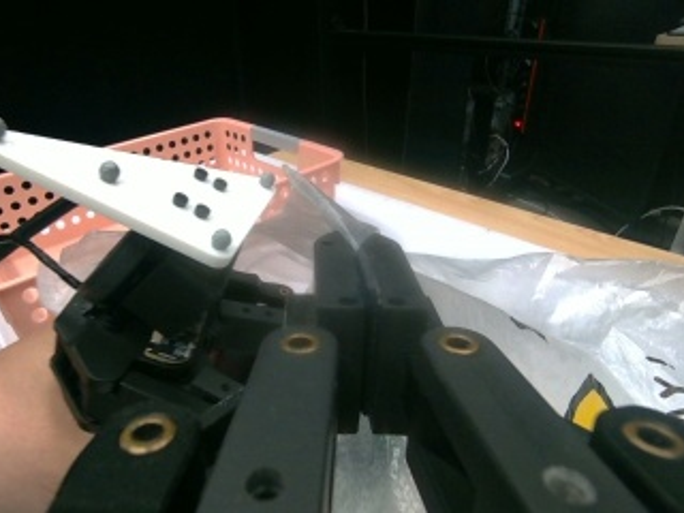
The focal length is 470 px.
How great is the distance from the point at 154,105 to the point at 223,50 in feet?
0.882

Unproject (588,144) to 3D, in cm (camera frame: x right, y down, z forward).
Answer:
(87.8, -40.1, 170.0)

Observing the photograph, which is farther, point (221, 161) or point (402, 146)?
point (402, 146)

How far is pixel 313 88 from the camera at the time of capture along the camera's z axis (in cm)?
151.1

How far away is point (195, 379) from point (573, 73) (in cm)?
191.5

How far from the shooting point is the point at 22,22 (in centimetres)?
87.4

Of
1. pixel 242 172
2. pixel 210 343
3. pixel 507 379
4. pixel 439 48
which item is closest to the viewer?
pixel 507 379

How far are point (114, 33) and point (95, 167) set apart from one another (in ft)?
3.669

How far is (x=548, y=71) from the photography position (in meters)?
1.802

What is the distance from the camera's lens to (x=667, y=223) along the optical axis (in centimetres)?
151.4

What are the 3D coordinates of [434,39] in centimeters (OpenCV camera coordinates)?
(22.9, -53.7, 116.0)

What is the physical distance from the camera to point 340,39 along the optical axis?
1402 mm

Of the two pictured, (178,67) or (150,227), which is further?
(178,67)

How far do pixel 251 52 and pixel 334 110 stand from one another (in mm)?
318

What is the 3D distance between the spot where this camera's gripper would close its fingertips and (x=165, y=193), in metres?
0.064

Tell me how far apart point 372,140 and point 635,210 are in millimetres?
910

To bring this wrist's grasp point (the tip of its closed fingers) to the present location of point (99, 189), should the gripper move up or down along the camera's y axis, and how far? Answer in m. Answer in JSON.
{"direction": "up", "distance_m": 0.024}

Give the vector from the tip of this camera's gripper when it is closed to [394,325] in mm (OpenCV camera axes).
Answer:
(6, 5, -34)

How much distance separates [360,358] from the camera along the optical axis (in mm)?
82

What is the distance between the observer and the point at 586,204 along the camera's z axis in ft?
5.774

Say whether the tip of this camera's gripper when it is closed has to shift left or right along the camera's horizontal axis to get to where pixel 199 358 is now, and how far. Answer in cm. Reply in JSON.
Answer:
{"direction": "left", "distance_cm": 5.3}

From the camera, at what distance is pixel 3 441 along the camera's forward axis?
0.157 meters

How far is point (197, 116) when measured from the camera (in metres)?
1.290

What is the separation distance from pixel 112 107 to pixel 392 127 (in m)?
0.802

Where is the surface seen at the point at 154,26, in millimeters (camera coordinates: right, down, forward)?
(-456, -560, 1101)

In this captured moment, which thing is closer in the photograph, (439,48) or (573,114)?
(439,48)

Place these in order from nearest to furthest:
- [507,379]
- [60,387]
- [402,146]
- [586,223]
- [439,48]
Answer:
[507,379] → [60,387] → [439,48] → [402,146] → [586,223]
